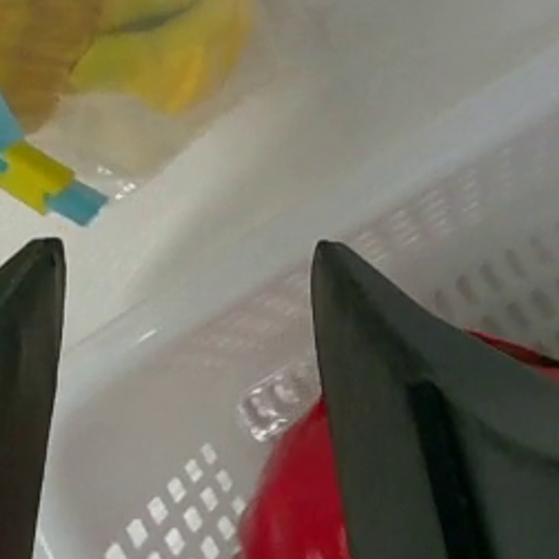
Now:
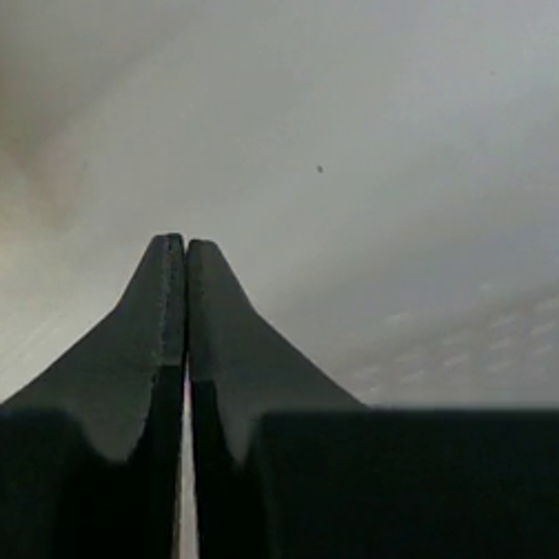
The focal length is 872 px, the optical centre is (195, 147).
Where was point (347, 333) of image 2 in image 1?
[410, 119]
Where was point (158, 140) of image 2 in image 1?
out of view
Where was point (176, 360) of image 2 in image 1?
on the gripper
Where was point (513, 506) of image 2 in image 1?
on the gripper
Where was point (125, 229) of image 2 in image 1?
hidden
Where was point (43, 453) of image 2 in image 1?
on the gripper
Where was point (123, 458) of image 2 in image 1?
on the gripper
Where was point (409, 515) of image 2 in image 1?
on the gripper
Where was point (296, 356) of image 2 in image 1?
on the gripper
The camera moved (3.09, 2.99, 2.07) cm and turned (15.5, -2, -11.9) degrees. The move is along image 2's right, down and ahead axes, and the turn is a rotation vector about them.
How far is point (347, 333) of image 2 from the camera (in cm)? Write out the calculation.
Same point in image 1: (410, 119)
Lens distortion: small
With the camera's turn undone = (410, 119) rotated by (-15.5, 2, 11.9) degrees = (427, 409)
Disparity in x = 427 − 347 = 80 px
Pixels from centre = 427 − 195 = 232 px
Depth = (focal length × move right − pixels from centre × move ahead) / disparity = (872 × 3.09 − 232 × 2.07) / 80 = (2694.48 − 480.24) / 80 = 2214.24 / 80 = 27.7 cm
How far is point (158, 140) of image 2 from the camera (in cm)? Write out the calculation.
Same point in image 1: out of view, so can't triangulate
Estimated depth ≈ 30.8 cm
